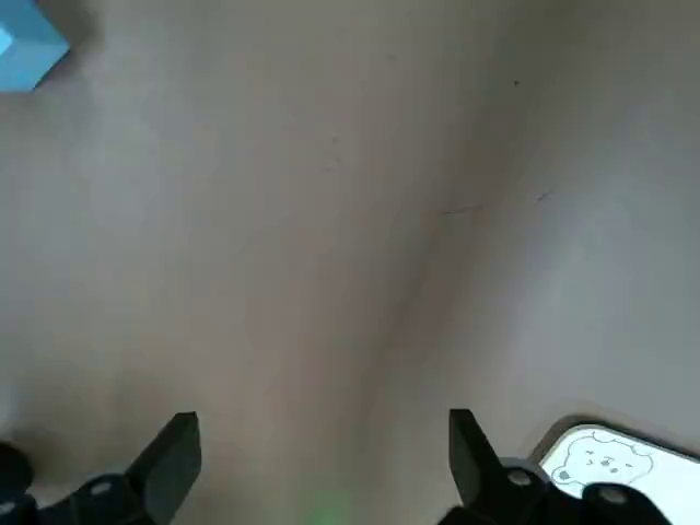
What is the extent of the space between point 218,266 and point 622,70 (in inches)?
15.65

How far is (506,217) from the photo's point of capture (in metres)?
0.387

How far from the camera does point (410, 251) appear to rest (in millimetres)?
409

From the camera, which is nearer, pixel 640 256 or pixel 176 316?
pixel 640 256

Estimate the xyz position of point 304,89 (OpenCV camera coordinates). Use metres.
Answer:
(-0.040, -0.149, 0.359)

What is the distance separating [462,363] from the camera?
45.6cm

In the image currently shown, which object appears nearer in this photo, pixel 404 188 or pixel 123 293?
pixel 404 188

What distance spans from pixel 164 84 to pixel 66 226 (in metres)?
0.189

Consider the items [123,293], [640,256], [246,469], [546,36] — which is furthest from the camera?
[246,469]

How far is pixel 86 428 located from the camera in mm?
551

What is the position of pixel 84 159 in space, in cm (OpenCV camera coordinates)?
(-25.5, -10.1, 40.2)

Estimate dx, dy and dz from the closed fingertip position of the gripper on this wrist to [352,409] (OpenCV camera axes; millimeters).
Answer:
(10, 116, 340)

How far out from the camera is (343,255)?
417 millimetres

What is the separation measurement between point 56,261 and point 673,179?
0.605 metres

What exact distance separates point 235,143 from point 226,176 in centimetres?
3.2

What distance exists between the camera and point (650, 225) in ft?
1.241

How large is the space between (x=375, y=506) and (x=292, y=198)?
0.427 metres

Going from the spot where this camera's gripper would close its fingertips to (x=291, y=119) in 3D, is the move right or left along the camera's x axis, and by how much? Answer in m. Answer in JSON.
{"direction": "left", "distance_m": 0.044}

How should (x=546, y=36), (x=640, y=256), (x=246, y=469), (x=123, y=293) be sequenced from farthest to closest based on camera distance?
(x=246, y=469) → (x=123, y=293) → (x=640, y=256) → (x=546, y=36)

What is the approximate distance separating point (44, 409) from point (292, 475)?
1.094ft

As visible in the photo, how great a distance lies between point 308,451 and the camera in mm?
530

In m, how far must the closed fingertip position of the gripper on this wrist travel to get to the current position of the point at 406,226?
0.267

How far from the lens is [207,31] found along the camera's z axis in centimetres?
34.8

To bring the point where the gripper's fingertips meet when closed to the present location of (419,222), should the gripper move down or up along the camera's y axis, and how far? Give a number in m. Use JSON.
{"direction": "up", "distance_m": 0.094}

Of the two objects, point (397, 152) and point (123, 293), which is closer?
point (397, 152)

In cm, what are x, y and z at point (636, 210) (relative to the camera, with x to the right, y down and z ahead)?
(25.3, -4.8, 37.3)

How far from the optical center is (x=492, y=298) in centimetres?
42.1
